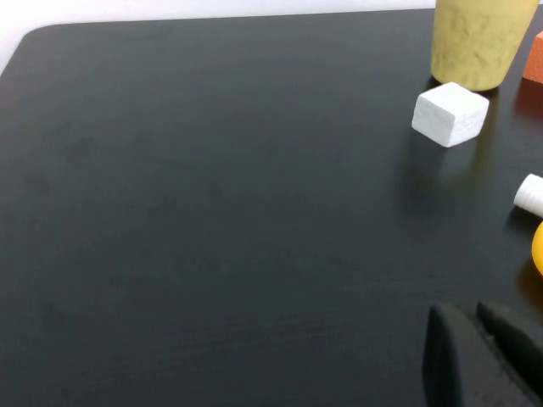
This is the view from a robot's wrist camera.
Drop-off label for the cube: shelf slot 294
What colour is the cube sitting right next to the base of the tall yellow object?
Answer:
White
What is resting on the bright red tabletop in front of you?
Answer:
The tabletop isn't red; it is black, with a few small objects on it.
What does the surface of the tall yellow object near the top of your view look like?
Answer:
Mottled, with faint darker patches
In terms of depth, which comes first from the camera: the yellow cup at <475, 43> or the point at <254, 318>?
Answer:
The point at <254, 318>.
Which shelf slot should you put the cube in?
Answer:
Slot 294
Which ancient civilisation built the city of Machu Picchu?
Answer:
The Inca built Machu Picchu.
